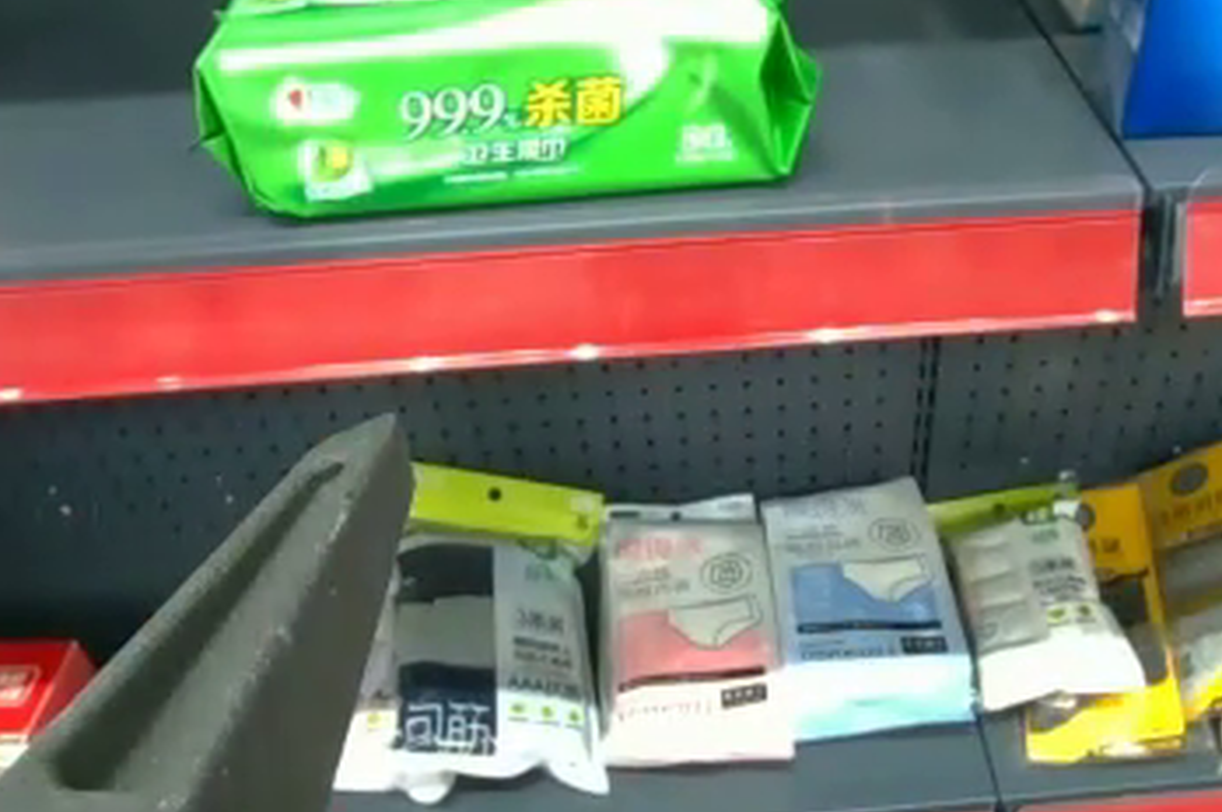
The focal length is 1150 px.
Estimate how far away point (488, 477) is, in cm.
80.0
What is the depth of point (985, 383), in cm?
80.7
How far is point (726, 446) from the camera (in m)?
0.823
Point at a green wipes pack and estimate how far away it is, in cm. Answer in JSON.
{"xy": [509, 57], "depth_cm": 36.6}
